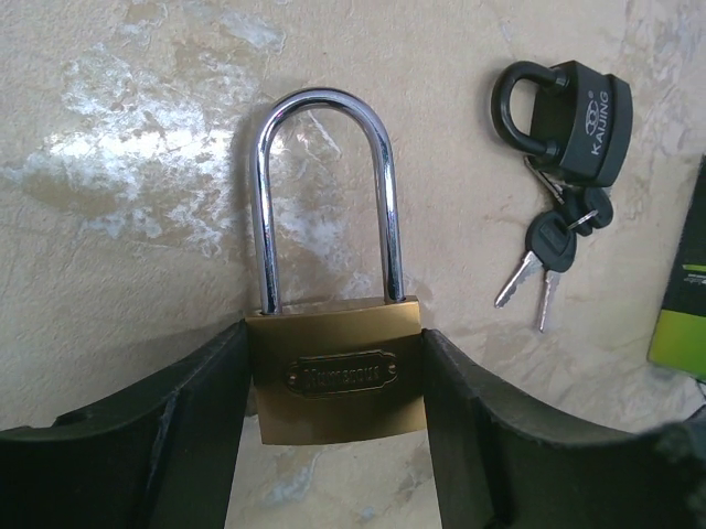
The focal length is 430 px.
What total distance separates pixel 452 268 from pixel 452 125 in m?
0.07

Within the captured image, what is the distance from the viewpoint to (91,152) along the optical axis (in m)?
0.12

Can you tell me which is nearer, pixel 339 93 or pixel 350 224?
pixel 339 93

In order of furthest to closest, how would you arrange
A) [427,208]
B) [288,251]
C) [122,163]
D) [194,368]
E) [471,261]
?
[471,261], [427,208], [288,251], [122,163], [194,368]

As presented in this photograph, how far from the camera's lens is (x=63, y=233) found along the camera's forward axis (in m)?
0.12

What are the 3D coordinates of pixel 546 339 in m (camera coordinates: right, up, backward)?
(0.115, -0.044, -0.263)

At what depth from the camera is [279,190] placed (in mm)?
152

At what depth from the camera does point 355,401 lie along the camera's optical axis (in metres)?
0.14

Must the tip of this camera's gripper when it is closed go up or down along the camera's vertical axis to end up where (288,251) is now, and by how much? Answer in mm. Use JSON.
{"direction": "up", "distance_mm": 30}

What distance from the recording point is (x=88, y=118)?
4.64 inches

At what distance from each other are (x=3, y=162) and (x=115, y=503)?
9.5 cm

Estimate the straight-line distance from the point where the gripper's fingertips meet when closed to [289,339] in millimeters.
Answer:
20

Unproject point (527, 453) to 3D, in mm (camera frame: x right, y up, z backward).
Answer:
(23, -25, -58)

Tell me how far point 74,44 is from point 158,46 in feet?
0.07

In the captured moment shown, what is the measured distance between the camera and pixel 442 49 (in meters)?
0.18

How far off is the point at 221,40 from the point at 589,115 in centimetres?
17.4

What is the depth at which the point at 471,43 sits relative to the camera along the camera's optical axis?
0.19 metres

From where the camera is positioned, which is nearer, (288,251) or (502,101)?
(288,251)

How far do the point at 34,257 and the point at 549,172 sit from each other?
0.23 m

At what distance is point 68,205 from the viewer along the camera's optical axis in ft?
0.39

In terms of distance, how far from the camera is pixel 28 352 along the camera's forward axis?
0.12 meters

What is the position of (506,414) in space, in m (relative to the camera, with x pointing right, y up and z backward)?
(0.026, -0.026, -0.077)

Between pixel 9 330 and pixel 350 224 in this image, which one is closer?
pixel 9 330

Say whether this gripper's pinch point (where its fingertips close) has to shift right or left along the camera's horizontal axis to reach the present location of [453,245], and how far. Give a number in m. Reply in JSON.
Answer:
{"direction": "right", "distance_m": 0.053}

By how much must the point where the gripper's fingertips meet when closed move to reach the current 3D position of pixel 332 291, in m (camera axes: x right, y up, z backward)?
(-0.003, 0.015, -0.022)

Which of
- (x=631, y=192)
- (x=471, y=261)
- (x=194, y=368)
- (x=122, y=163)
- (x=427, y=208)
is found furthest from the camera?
(x=631, y=192)

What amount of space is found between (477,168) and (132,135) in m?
0.15
